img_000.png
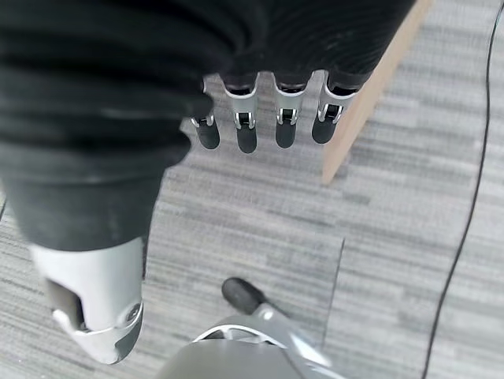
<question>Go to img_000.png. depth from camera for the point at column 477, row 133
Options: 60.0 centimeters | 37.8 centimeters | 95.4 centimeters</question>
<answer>60.0 centimeters</answer>
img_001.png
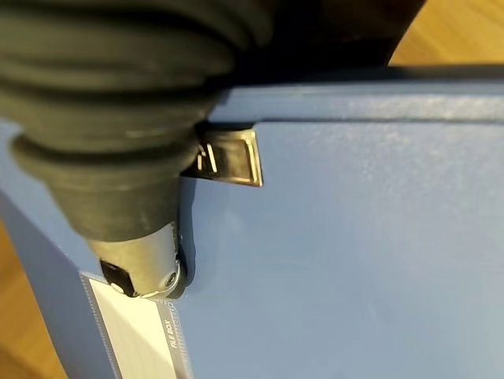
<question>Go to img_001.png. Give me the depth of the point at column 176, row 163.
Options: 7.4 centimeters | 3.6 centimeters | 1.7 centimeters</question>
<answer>7.4 centimeters</answer>
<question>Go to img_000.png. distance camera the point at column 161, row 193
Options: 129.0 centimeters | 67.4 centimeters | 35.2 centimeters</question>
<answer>67.4 centimeters</answer>
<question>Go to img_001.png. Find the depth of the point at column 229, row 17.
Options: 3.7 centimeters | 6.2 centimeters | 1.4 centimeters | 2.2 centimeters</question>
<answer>6.2 centimeters</answer>
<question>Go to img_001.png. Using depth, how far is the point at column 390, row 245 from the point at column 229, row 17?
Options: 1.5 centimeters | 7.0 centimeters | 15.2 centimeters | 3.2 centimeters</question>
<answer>7.0 centimeters</answer>
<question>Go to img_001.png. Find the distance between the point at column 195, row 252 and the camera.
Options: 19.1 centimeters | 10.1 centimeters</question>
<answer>10.1 centimeters</answer>
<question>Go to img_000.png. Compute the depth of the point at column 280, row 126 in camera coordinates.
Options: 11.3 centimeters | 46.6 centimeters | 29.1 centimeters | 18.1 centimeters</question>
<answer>18.1 centimeters</answer>
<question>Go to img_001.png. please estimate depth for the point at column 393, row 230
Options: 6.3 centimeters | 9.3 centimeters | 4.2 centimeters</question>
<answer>6.3 centimeters</answer>
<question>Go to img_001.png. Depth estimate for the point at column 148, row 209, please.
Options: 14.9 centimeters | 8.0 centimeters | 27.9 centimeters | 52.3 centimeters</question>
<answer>8.0 centimeters</answer>
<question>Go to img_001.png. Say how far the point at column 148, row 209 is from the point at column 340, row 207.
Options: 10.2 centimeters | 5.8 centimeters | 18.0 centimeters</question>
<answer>5.8 centimeters</answer>
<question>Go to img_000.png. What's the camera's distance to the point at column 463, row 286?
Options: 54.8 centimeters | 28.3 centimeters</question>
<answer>54.8 centimeters</answer>
